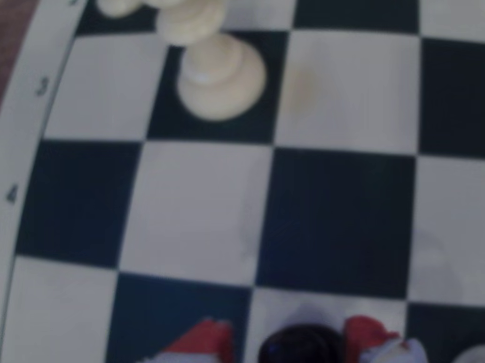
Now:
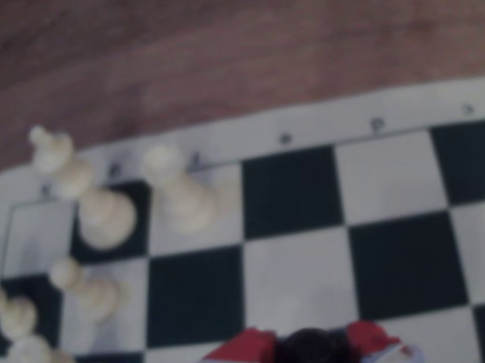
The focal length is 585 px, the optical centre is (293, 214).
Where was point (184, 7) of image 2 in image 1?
out of view
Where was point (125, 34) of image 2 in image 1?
out of view
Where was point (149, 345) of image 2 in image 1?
[294, 25]
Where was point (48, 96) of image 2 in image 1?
out of view
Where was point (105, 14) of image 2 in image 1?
out of view
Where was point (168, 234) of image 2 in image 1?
out of view
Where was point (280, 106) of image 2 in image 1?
out of view
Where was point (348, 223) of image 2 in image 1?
out of view
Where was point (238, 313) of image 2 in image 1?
[407, 7]
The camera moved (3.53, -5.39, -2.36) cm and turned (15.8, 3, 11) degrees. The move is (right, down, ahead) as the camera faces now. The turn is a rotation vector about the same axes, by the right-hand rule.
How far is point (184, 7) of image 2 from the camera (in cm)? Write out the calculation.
In image 1: out of view, so can't triangulate
Depth by eye ≈ 28.9 cm
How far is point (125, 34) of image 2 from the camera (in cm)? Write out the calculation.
In image 1: out of view, so can't triangulate
Depth by eye ≈ 28.8 cm
